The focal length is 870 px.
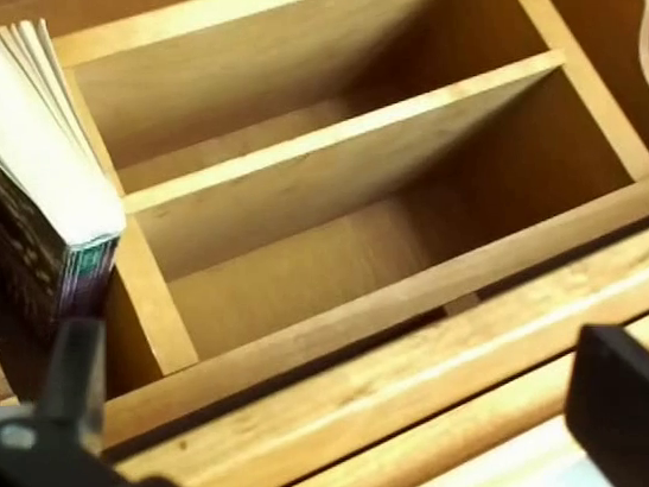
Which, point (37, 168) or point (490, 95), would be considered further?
point (490, 95)

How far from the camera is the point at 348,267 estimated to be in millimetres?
570

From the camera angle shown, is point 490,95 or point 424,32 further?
point 424,32

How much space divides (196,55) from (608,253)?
22.3 centimetres

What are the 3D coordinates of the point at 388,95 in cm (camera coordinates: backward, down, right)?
(-62.1, -10.2, 4.2)

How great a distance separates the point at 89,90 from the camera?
434mm

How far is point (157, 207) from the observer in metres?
0.402

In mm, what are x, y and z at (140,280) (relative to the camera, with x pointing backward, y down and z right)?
(-379, 17, -82)

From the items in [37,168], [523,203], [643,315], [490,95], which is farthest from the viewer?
[523,203]

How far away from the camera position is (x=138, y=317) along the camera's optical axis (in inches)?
14.73

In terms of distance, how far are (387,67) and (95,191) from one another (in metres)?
0.315

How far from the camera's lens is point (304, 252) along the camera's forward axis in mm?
565

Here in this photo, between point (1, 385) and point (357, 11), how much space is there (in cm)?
29.0

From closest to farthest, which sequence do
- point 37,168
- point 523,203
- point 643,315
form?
1. point 37,168
2. point 643,315
3. point 523,203

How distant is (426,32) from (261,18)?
0.152m

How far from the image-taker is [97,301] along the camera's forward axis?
0.398 metres

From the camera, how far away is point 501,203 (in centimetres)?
57.7

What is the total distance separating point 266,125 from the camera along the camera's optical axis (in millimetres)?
588

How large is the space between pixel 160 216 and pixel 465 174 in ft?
0.812

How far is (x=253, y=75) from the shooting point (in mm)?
516

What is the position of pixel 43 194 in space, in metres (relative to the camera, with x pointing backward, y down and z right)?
(-0.327, -0.019, -0.109)

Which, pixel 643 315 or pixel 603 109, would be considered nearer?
pixel 643 315

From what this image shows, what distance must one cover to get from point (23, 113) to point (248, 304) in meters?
0.232
